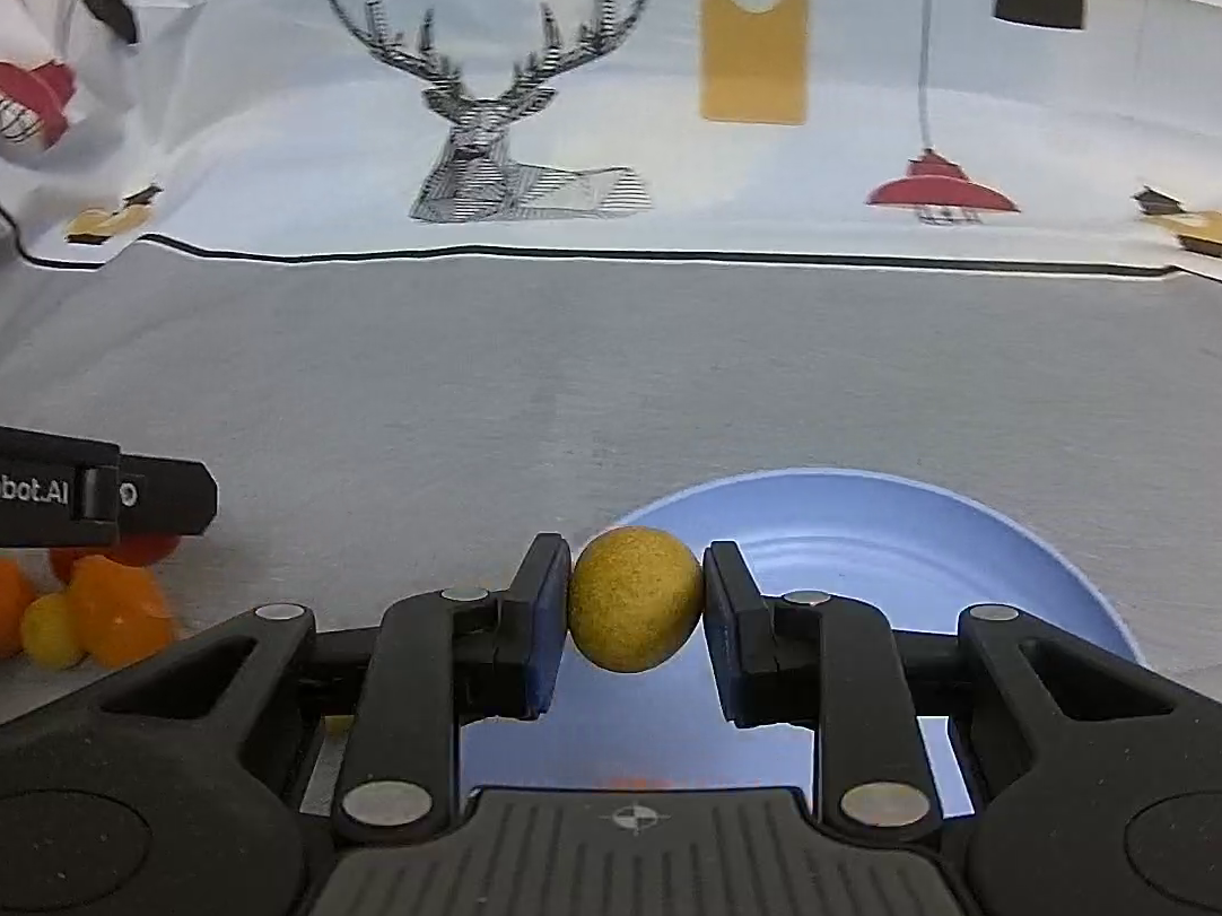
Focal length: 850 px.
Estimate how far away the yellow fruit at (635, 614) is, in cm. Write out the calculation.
Physical span ≈ 2.3 cm
Edges: (635, 526), (635, 673)
Span in pixels = 673 − 526 = 147 px
Distance from the camera = focal length × physical span ÷ span in pixels = 850 × 2.3 ÷ 147 = 13.3 cm
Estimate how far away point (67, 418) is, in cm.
31.7
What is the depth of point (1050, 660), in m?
0.080
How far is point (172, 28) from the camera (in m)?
0.455
